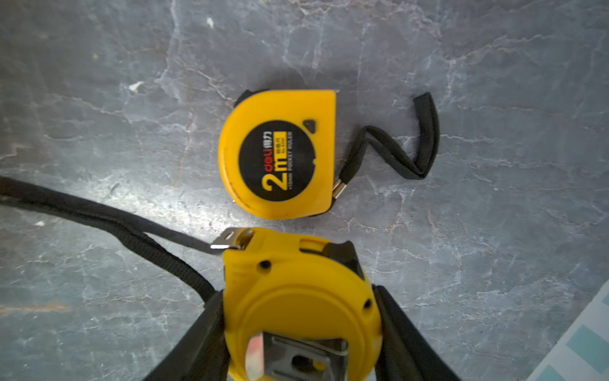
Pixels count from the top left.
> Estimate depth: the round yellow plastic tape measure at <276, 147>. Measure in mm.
about 97mm
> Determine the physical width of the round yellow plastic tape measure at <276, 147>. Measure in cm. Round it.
about 5cm
